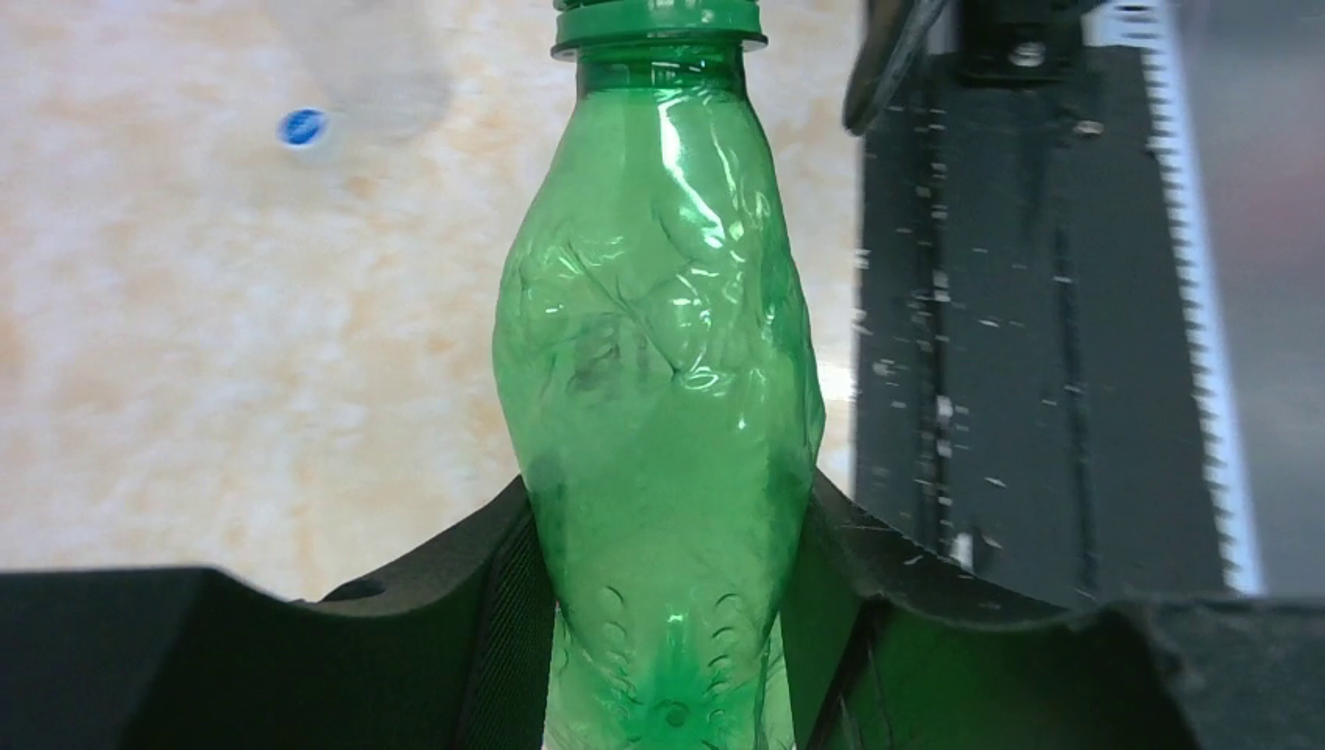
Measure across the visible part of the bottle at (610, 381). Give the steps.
True size ≈ 4.9 cm
Opposite edges: (501, 397), (812, 352)
Size in pixels = √((812 - 501)² + (397 - 352)²) = 314 px
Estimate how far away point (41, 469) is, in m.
0.336
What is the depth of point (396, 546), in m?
0.312
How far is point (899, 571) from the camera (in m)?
0.084
